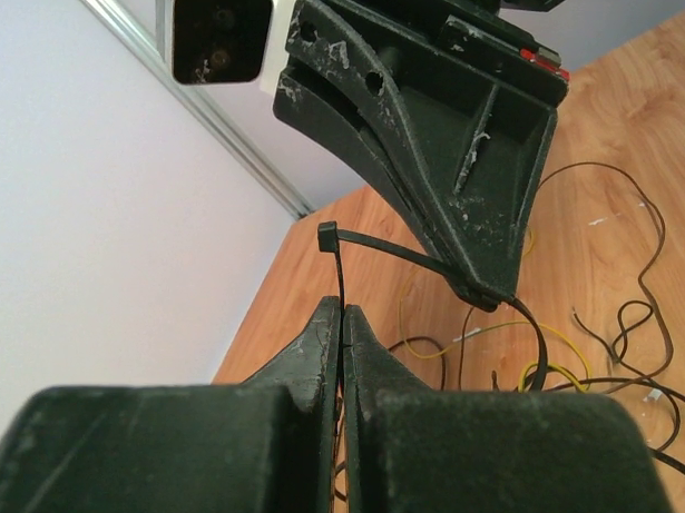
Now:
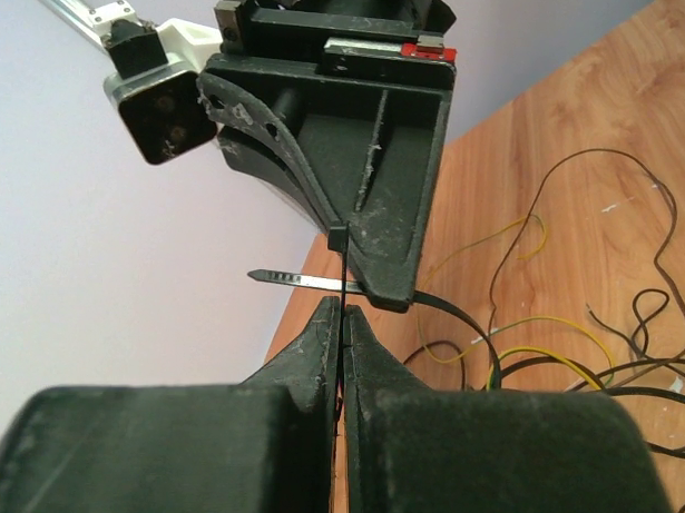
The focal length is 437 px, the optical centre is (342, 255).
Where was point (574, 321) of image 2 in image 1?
[557, 328]
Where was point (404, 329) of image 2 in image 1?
[384, 323]
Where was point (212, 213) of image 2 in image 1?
[189, 189]
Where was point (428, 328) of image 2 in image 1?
[409, 324]
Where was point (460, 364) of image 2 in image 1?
[441, 360]
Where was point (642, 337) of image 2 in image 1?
[621, 346]
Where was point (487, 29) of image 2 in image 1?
hidden
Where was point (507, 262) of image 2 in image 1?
hidden
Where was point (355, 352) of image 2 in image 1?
on the gripper
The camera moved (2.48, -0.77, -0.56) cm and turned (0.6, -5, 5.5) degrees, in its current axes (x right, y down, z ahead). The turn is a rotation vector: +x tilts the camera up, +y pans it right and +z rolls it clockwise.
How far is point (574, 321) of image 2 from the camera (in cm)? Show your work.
Same point in image 1: (557, 328)
Lens distortion: small
Corrected for the turn = (557, 328) rotated by (-0.6, 5, -5.5) degrees = (614, 313)
Shift in x = 614 - 574 = 40 px
Pixels from centre = 614 - 342 = 272 px
Depth = (focal length × move right - pixels from centre × move ahead) / shift = (437 × 2.48 - 272 × (-0.56)) / 40 = (1083.76 - (-152.32)) / 40 = 1236.08 / 40 = 30.9 cm
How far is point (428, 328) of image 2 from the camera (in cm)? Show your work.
Same point in image 1: (409, 324)
Lens distortion: small
Corrected for the turn = (409, 324) rotated by (-0.6, 5, -5.5) degrees = (455, 321)
Shift in x = 455 - 428 = 27 px
Pixels from centre = 455 - 342 = 113 px
Depth = (focal length × move right - pixels from centre × move ahead) / shift = (437 × 2.48 - 113 × (-0.56)) / 27 = (1083.76 - (-63.28)) / 27 = 1147.04 / 27 = 42.5 cm
